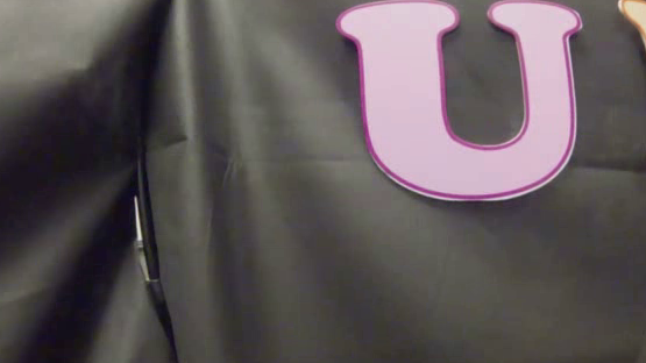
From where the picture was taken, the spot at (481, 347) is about 0.408 m away.
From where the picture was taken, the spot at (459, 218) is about 0.426 m away.
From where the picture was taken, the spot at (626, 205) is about 0.371 m away.
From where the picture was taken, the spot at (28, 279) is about 0.271 m away.
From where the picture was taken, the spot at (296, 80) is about 0.477 m away.
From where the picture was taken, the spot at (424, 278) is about 0.430 m away.
